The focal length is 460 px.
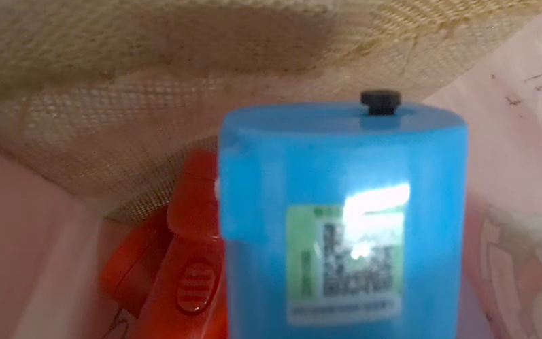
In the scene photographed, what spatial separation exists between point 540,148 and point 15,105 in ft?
0.614

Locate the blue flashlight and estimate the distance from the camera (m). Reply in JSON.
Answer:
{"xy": [336, 174], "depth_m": 0.060}

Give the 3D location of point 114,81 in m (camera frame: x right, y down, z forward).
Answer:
(-0.032, -0.018, 0.099)

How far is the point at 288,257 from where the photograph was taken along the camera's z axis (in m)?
0.064

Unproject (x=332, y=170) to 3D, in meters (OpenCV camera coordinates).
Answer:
(0.009, 0.000, 0.060)

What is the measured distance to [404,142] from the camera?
6.0cm

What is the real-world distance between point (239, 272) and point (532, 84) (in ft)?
0.491

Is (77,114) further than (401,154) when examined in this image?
Yes

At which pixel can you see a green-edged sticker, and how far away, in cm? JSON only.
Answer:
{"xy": [345, 266], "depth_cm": 6.4}

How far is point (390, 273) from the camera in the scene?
0.065m

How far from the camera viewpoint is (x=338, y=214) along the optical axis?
0.203ft

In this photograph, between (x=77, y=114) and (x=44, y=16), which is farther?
(x=77, y=114)

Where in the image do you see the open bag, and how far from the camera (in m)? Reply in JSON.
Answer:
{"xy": [168, 33], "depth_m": 0.088}

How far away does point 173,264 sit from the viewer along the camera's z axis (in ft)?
0.652

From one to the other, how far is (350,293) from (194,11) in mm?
53

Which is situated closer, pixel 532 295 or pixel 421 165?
pixel 421 165

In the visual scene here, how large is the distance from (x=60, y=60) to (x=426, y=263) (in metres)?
0.074

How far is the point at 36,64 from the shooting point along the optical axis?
0.090 metres

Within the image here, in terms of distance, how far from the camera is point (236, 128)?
65mm

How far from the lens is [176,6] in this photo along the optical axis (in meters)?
0.081
